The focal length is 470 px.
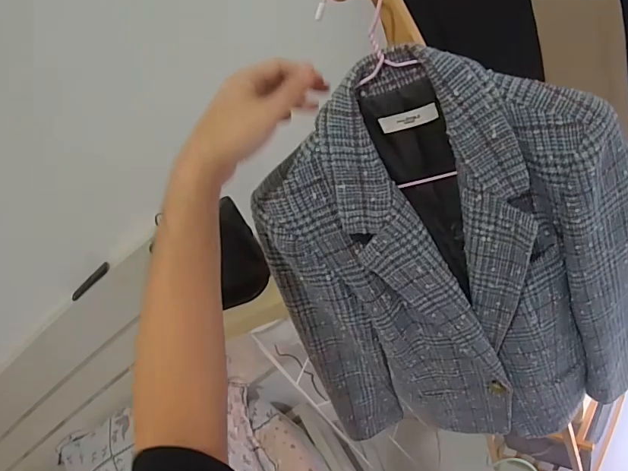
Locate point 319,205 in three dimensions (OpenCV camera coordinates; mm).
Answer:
(5, -30, 477)

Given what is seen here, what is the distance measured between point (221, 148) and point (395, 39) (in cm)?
17.9

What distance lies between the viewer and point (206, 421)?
1.122 ft

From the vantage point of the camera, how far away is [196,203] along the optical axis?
386mm

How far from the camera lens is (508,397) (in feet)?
2.190

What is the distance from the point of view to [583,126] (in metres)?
0.366

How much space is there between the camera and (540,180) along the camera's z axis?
420 mm

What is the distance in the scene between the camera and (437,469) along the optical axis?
143.7cm

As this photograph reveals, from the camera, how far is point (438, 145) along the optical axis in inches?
17.54

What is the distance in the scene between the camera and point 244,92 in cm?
40.9

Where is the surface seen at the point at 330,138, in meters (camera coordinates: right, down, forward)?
(0.014, -0.089, 0.424)

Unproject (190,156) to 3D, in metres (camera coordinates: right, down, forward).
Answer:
(-0.107, -0.069, 0.393)

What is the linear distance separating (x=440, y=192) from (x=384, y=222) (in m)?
0.068

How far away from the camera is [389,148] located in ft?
1.449
